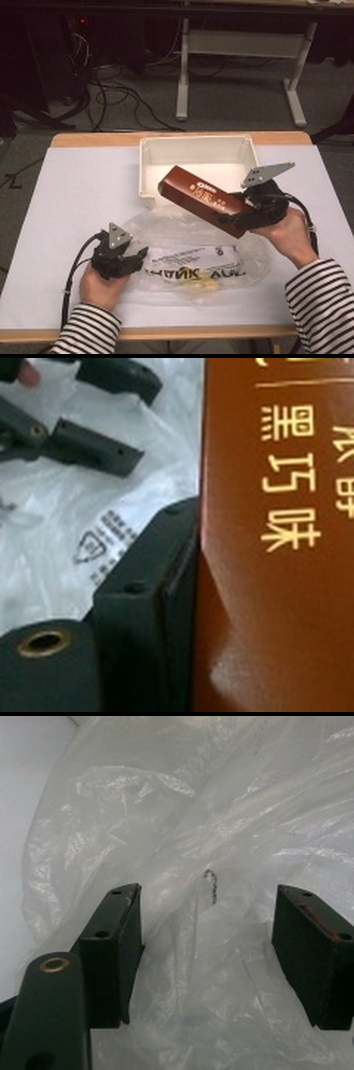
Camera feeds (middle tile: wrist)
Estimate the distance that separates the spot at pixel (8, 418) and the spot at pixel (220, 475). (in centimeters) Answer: It comes to 19.4 centimeters.
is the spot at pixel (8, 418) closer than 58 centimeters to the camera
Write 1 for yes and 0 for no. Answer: 1
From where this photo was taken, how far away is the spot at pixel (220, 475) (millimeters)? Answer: It's roughly 88 millimeters from the lens.
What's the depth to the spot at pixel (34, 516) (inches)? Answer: Estimated at 10.9 inches.
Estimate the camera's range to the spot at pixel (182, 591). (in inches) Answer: About 3.1 inches from the camera.
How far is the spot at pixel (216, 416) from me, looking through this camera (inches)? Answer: I'd say 3.6 inches.
